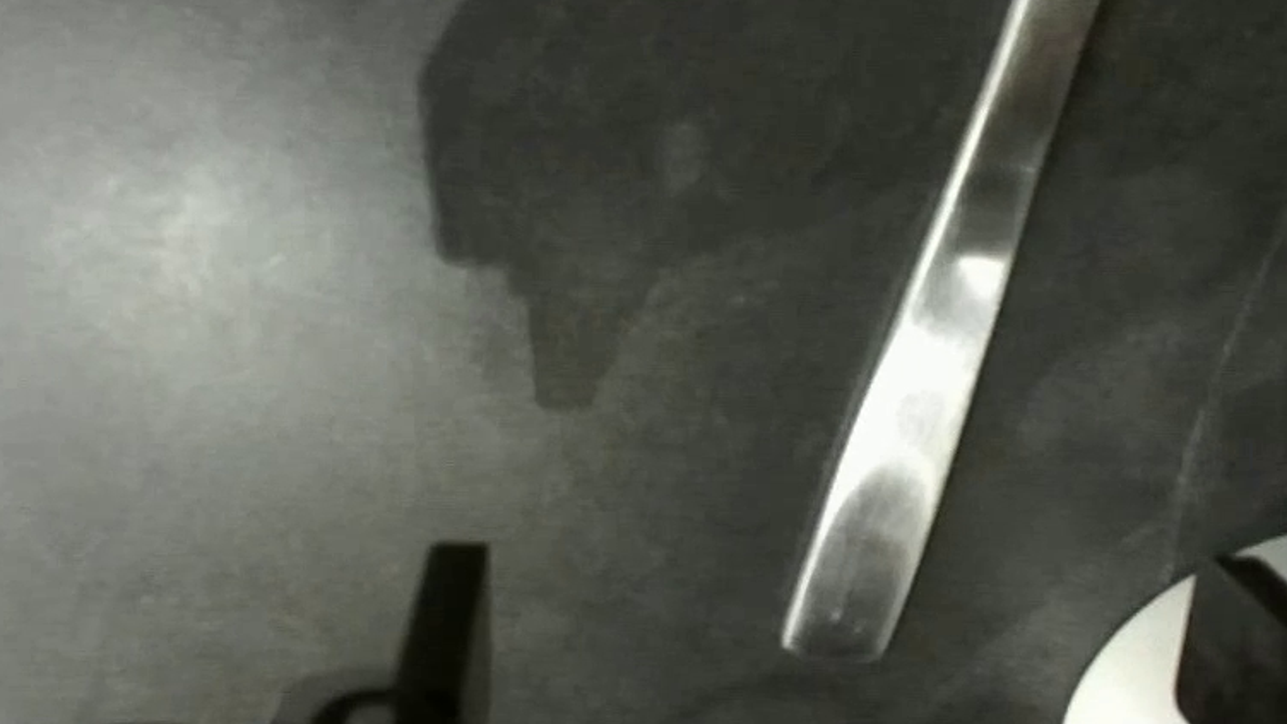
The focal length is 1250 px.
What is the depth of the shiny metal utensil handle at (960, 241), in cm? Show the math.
True size ≈ 1.3 cm
Opposite edges: (928, 230), (1012, 259)
Size in the image = sqrt((1012 - 928)^2 + (259 - 230)^2) = 89 px
Distance = focal length * true size / size in the image = 1250 * 1.3 / 89 = 18.3 cm
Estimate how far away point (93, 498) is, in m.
0.20
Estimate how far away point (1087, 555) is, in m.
0.21
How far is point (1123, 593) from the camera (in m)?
0.21
